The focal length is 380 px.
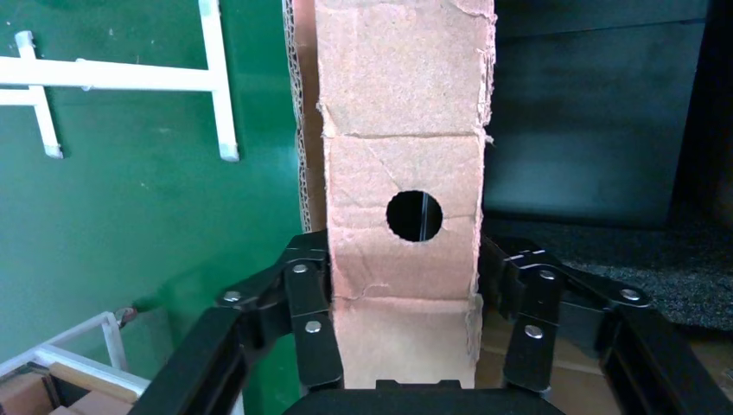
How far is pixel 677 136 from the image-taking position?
1.089ft

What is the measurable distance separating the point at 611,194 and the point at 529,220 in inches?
3.07

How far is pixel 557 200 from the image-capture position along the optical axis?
0.379 metres

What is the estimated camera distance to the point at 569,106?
0.354 meters

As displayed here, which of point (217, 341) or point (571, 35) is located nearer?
point (217, 341)

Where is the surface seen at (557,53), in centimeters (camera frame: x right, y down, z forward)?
(17.5, -14.7, 34.4)

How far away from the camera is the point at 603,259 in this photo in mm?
301

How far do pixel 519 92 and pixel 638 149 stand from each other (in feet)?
0.390

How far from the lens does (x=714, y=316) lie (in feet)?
0.892

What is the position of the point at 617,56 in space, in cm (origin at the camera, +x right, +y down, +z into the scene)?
(22.0, -13.7, 32.8)

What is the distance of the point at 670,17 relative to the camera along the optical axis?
0.995 ft

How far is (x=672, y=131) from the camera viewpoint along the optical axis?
1.089 feet

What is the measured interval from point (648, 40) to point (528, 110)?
0.348 ft

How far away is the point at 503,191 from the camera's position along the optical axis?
0.398 metres

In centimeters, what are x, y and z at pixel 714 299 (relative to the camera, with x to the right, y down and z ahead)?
(25.0, 6.3, 26.9)

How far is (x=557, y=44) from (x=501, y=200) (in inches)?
6.14

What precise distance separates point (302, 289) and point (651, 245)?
0.332m

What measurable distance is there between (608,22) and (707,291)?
0.230 metres

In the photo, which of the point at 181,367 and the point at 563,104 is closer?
the point at 181,367

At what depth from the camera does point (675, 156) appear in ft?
1.105
